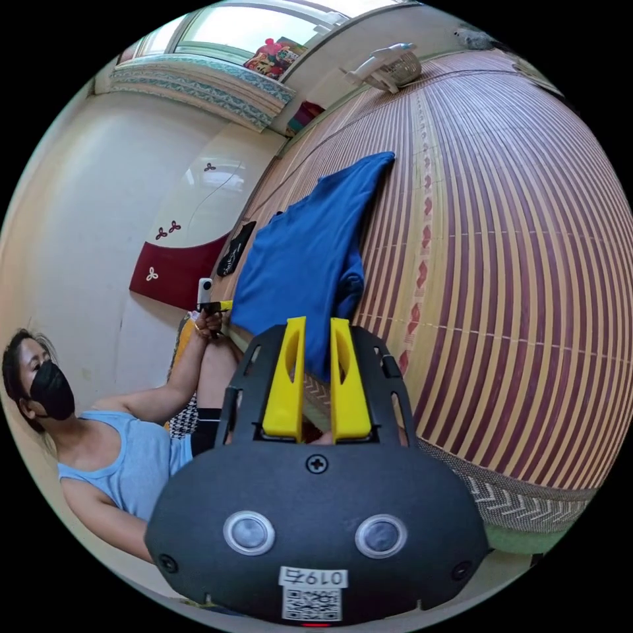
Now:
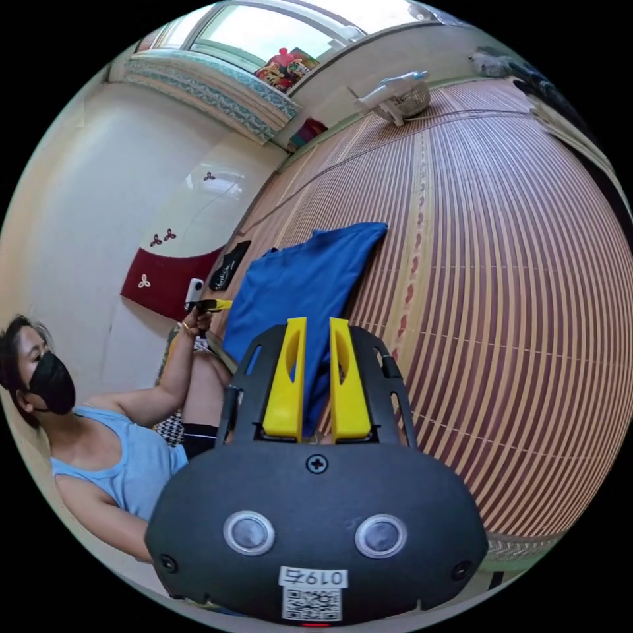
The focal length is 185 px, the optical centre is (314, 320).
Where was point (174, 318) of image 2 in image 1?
[184, 308]
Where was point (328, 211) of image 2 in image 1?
[331, 169]
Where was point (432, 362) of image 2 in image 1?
[470, 263]
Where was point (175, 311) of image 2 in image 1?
[184, 301]
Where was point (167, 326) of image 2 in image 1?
[177, 316]
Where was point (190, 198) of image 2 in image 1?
[192, 189]
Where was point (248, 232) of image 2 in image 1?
[253, 215]
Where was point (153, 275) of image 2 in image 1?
[160, 267]
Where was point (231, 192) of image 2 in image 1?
[233, 183]
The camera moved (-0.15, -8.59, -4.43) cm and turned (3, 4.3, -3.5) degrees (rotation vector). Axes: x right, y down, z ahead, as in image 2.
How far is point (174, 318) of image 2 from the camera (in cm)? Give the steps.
Same point in image 1: (184, 308)
Lens distortion: too large to triangulate
Depth by eye ≈ 132.0 cm
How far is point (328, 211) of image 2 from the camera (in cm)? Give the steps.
Same point in image 1: (331, 169)
Lens distortion: too large to triangulate
Depth by eye ≈ 51.2 cm
